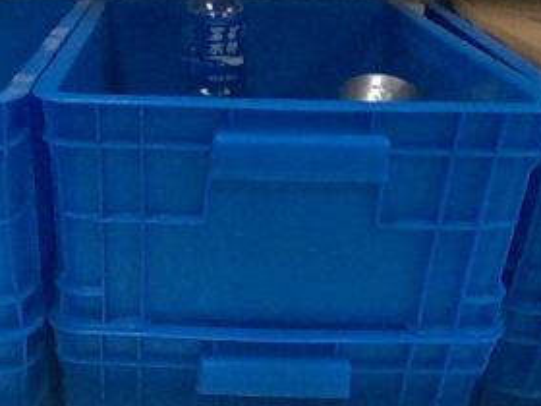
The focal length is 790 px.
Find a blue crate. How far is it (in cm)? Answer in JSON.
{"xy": [286, 205], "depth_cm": 48.6}
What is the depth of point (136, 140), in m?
0.466
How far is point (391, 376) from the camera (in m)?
0.547
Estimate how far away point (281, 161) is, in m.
0.457
